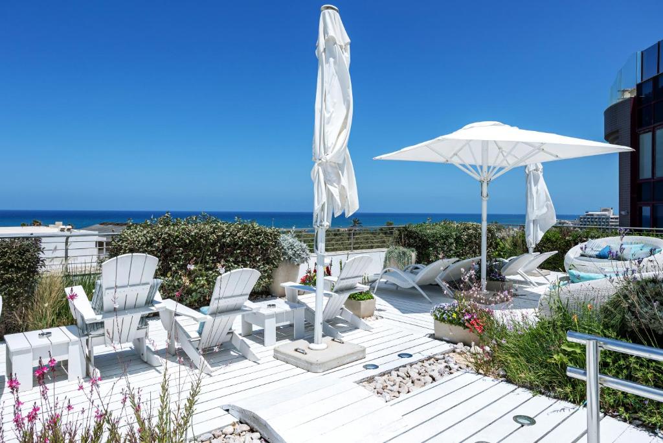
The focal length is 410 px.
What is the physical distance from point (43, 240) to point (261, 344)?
11.8 feet

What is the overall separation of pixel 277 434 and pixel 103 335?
7.42 feet

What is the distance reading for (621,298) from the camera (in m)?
3.02

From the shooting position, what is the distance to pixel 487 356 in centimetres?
384

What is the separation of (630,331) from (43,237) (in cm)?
677

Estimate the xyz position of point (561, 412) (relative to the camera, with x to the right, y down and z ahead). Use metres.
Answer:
(1.61, 1.33, 2.84)

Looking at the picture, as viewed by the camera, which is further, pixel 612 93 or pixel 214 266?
pixel 612 93

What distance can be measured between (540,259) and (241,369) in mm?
6427

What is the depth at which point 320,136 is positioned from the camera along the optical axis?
400cm

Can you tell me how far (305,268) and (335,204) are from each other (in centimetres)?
404

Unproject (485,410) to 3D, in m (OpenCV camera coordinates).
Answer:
(1.10, 1.35, 2.90)

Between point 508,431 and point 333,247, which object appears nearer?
point 508,431

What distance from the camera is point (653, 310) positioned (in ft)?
9.53

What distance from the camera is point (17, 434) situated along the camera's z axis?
268 cm

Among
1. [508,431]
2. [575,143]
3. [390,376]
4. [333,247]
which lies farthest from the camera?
[333,247]

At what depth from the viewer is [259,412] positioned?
2656 mm

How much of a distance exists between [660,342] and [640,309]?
0.29 m

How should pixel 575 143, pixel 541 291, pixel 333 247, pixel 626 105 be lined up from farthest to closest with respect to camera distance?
pixel 626 105, pixel 333 247, pixel 541 291, pixel 575 143

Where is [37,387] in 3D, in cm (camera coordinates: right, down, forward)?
(-258, 145, 356)

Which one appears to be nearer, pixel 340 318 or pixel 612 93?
pixel 340 318

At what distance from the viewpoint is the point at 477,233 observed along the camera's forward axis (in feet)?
35.8

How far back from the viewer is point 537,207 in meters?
8.70

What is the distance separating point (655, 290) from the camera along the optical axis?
310 centimetres
